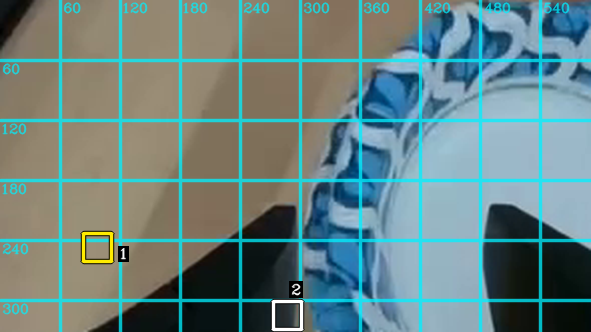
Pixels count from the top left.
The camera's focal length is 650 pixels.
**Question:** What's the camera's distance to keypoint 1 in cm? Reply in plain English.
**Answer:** That's 27.7 cm.

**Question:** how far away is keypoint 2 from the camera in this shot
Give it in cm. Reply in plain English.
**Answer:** Roughly 9.3 cm.

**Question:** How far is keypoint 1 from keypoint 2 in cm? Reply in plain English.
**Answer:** It comes to 20.2 cm.

